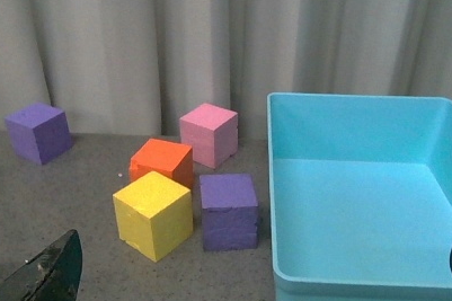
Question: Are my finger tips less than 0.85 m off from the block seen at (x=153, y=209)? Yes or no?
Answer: yes

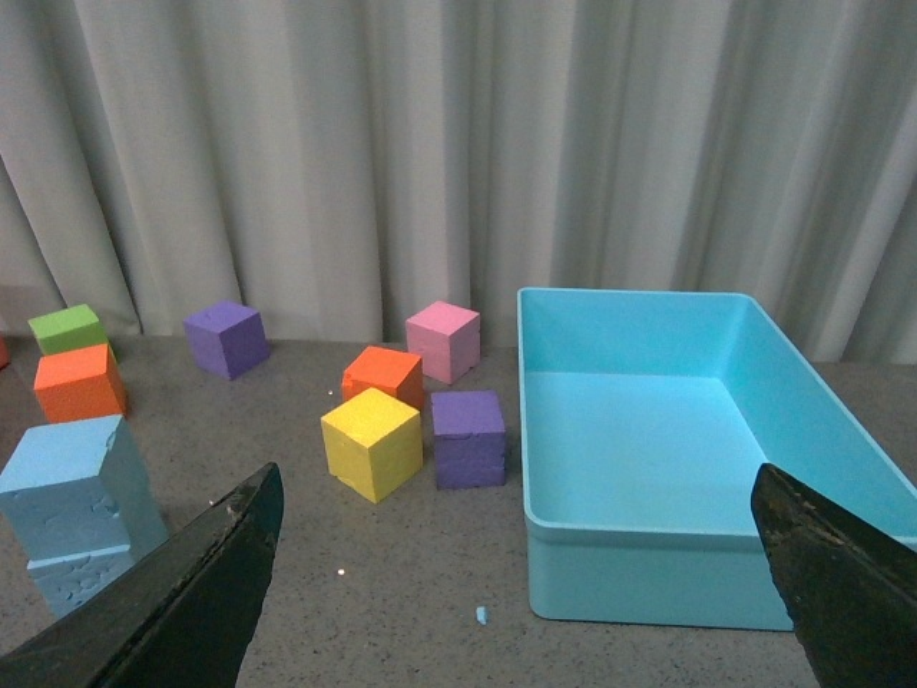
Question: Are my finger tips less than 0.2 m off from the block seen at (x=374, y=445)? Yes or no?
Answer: no

